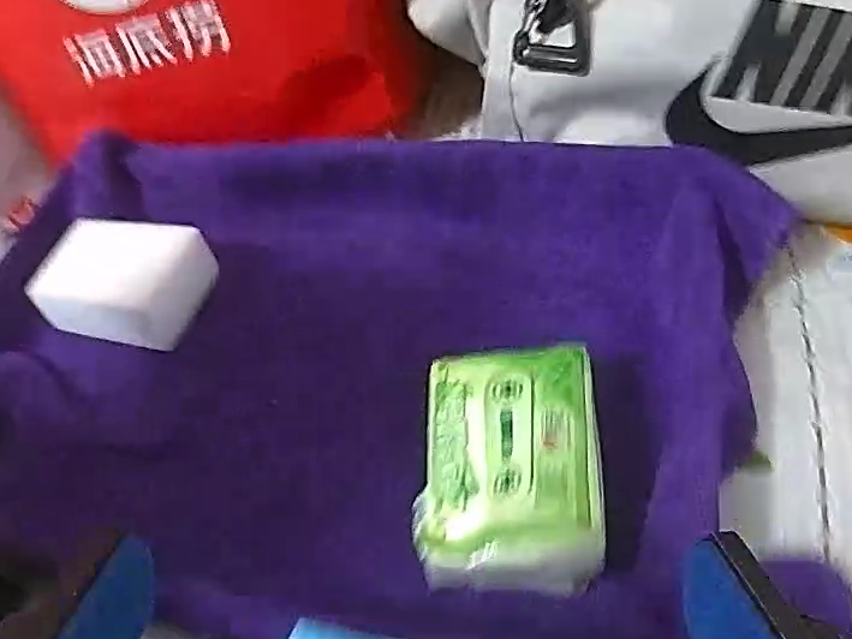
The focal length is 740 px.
Which side of the white sponge, right or left in the camera view, faces away from the lime tissue packet at (x=513, y=471)?
left
Counting sideways only, which of the lime tissue packet at (x=513, y=471) or the white sponge sits farther from the right side of the frame?
the white sponge
If the gripper ignored the item closer to the image's bottom edge, which of the lime tissue packet at (x=513, y=471) or the white sponge would it pick?
the white sponge
